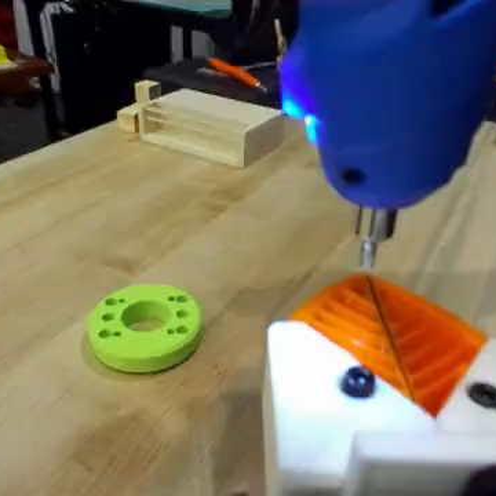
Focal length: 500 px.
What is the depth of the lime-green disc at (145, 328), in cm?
37.5
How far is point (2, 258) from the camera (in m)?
0.486
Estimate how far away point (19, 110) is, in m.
3.387
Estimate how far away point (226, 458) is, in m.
0.315
